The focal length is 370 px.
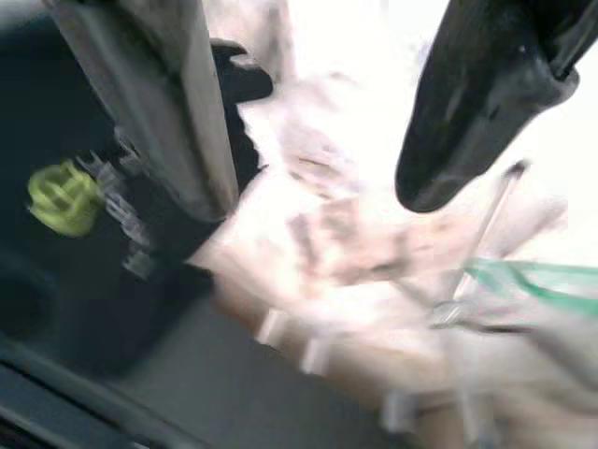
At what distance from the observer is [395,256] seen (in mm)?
1057

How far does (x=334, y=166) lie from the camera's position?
0.930 m

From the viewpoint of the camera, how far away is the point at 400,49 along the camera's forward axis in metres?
0.742

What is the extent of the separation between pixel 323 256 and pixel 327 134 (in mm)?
393

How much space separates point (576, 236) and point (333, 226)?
58.9 cm

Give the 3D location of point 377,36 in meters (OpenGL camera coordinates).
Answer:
(0.159, 0.396, -0.738)

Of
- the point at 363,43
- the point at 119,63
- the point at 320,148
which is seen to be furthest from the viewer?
the point at 320,148

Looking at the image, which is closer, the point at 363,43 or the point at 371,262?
the point at 363,43

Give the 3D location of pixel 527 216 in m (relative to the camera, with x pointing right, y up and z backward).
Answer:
(0.546, 0.039, -0.872)

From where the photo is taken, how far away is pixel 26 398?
862 millimetres

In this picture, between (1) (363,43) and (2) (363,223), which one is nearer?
(1) (363,43)

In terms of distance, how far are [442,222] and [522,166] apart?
223mm

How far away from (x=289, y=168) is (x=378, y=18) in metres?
0.398

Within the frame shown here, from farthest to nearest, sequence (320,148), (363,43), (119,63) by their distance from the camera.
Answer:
1. (320,148)
2. (363,43)
3. (119,63)

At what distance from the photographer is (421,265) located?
1.048 m

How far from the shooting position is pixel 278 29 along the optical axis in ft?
2.549

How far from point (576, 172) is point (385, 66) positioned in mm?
473

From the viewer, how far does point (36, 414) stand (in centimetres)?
85.5

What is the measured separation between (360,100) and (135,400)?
33.39 inches

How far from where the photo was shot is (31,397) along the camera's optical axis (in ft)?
2.844

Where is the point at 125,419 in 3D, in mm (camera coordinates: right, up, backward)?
(-395, -427, -843)

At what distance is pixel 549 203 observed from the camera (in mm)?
842

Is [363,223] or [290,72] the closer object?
[290,72]
